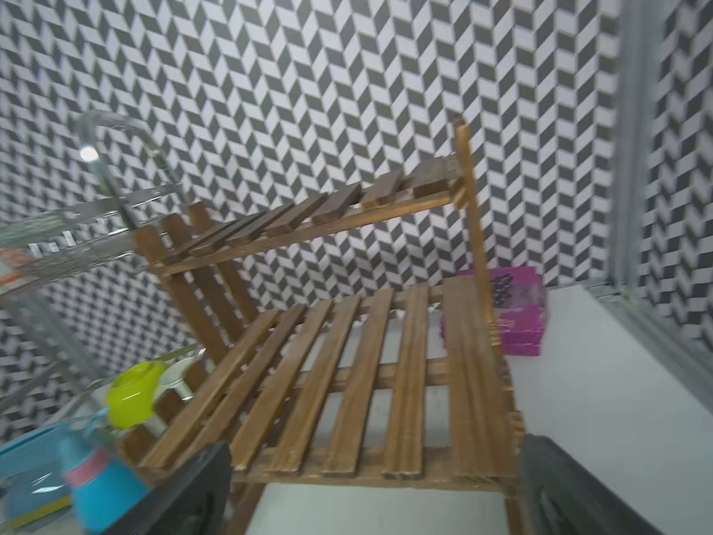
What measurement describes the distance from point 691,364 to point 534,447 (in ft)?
1.500

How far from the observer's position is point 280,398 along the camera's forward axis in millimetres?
251

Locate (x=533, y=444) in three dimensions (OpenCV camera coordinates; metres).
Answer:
(0.052, 0.048, 0.089)

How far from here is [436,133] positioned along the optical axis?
18.61 inches

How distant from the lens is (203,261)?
27.4 cm

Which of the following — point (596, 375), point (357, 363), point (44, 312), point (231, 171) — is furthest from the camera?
point (44, 312)

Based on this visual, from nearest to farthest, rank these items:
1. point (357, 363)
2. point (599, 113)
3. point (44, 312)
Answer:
1. point (357, 363)
2. point (599, 113)
3. point (44, 312)

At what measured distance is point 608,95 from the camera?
42.6 centimetres

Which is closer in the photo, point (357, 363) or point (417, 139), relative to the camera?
point (357, 363)

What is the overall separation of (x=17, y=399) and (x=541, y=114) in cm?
113.2

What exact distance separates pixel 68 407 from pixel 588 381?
99.4 centimetres

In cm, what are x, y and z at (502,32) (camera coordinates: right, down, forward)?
(19.0, -28.8, 41.0)

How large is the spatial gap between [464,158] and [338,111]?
333 mm

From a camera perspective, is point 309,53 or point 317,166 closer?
point 309,53

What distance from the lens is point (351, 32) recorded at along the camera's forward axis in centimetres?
42.4

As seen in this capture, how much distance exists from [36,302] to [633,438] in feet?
3.543

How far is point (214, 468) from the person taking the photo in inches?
3.25

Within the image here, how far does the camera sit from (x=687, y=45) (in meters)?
0.347

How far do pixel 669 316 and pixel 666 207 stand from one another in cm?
14.3

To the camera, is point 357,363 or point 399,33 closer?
point 357,363

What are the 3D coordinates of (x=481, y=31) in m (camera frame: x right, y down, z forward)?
(0.163, -0.290, 0.411)

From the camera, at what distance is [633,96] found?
1.337ft

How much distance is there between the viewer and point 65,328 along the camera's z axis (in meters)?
0.690
